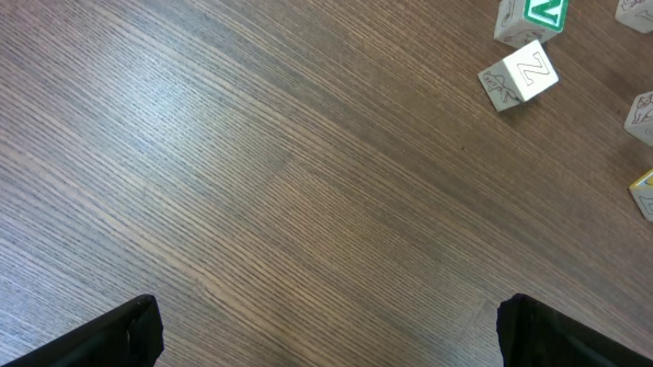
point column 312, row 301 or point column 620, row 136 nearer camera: point column 312, row 301
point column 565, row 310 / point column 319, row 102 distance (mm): 231
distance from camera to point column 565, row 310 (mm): 250
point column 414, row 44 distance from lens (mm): 245
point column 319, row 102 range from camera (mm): 233
